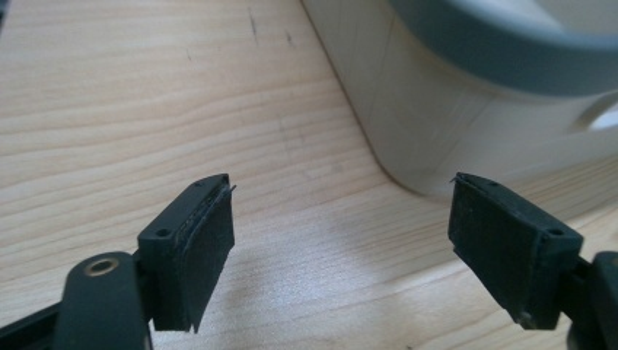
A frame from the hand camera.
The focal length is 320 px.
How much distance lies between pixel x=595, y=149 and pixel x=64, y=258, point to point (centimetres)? roughly 23.7cm
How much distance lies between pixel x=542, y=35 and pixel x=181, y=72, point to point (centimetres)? roughly 17.3cm
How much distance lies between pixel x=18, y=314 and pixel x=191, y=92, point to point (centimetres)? roughly 12.1cm
